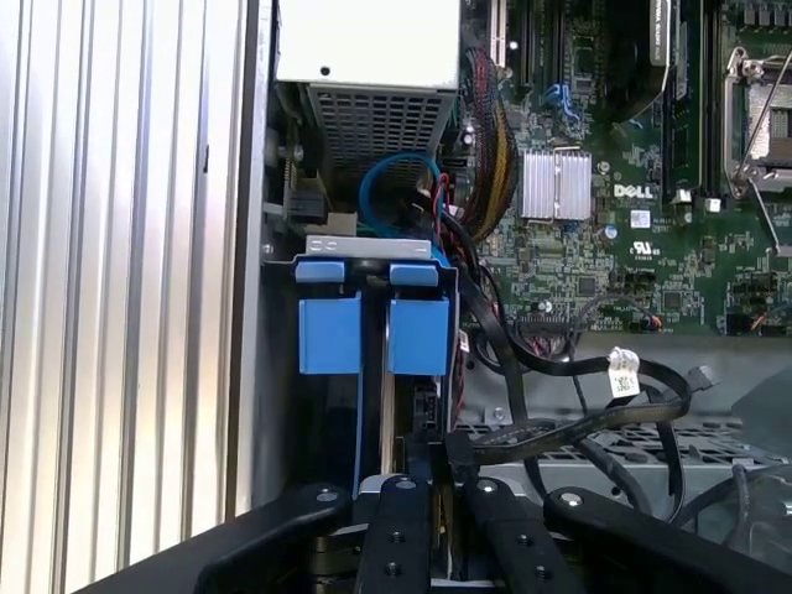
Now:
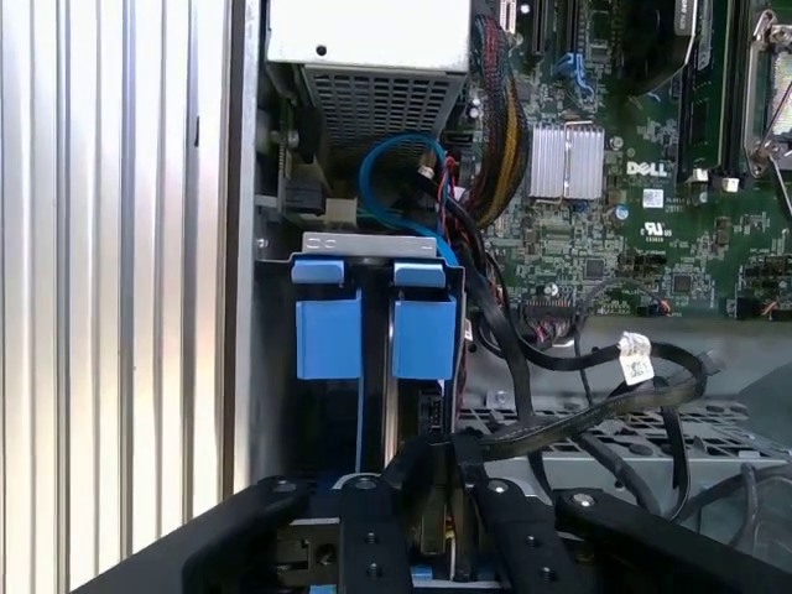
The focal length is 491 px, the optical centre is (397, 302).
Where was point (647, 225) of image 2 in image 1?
[636, 245]
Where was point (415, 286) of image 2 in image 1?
[409, 285]
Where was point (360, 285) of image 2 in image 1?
[360, 288]
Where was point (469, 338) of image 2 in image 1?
[466, 350]
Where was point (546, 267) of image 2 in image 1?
[540, 285]
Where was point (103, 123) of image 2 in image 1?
[118, 150]
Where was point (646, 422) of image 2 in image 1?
[642, 436]
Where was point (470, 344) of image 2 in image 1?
[468, 359]
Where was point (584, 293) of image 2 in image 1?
[577, 310]
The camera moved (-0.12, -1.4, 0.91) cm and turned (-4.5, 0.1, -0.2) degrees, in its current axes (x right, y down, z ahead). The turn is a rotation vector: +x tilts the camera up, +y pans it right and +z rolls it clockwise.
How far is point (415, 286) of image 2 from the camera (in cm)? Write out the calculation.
In image 1: (409, 285)
Lens distortion: small
With the camera's turn undone = (409, 285) rotated by (4.5, -0.1, 0.2) degrees = (408, 246)
Parallax in y = 246 - 286 = -40 px
Pixels from centre = 246 - 302 = -56 px
Depth = (focal length · move down - pixels from centre · move ahead) / parallax = (491 · (-1.4) - (-56) · 0.91) / (-40) = (-687.4 - (-50.96)) / (-40) = -636.44 / (-40) = 15.9 cm
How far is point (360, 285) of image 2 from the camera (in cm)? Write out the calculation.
In image 1: (360, 288)
Lens distortion: small
With the camera's turn undone = (360, 288) rotated by (4.5, -0.1, 0.2) degrees = (359, 249)
Parallax in y = 249 - 285 = -36 px
Pixels from centre = 249 - 302 = -53 px
Depth = (focal length · move down - pixels from centre · move ahead) / parallax = (491 · (-1.4) - (-53) · 0.91) / (-36) = (-687.4 - (-48.23)) / (-36) = -639.17 / (-36) = 17.8 cm
